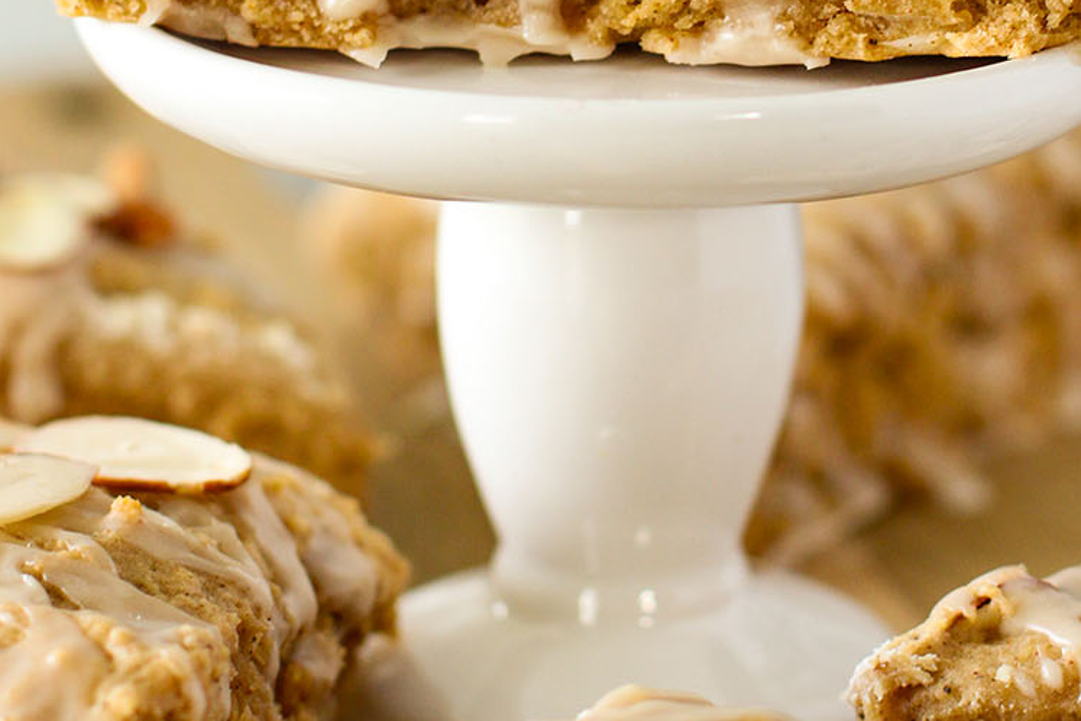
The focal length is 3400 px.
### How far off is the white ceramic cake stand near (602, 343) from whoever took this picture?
11.9 inches

